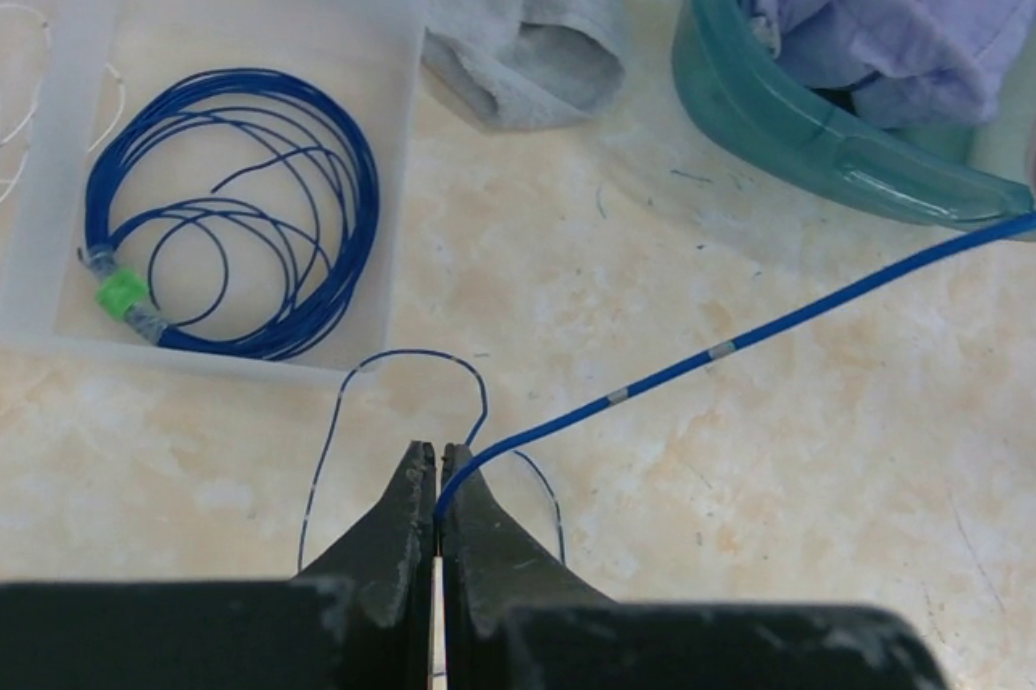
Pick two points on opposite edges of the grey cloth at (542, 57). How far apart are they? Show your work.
Real size ≈ 9.9 cm
Endpoints: (423, 57), (621, 57)
Apparent size = 621 − 423 = 198 px
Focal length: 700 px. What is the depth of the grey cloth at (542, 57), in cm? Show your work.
Depth = focal length × real size / apparent size = 700 × 9.9 / 198 = 35.0 cm
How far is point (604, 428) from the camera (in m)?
0.341
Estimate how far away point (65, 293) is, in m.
0.302
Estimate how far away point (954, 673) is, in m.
0.351
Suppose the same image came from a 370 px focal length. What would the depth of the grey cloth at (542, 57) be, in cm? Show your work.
Depth = focal length × real size / apparent size = 370 × 9.9 / 198 = 18.5 cm
